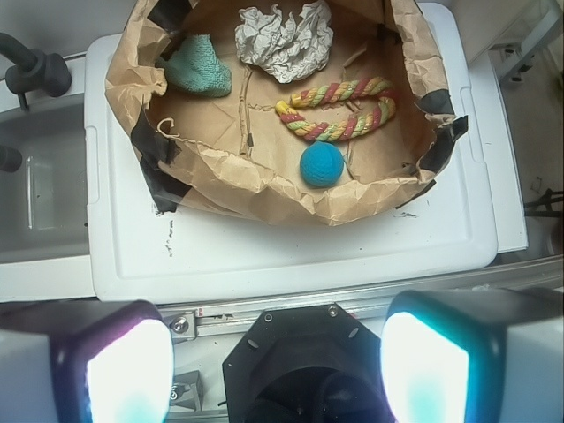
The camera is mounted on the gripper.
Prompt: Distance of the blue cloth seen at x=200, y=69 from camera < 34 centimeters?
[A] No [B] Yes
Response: B

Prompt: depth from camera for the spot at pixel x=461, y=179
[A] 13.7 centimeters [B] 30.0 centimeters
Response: B

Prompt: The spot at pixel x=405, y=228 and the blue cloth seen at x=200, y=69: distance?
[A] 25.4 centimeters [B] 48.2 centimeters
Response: A

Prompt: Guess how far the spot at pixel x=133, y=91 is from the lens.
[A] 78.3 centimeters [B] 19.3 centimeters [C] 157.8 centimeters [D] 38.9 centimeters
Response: B

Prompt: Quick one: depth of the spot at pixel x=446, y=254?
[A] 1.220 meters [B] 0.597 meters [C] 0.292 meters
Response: C

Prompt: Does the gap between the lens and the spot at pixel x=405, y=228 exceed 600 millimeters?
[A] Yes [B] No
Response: B

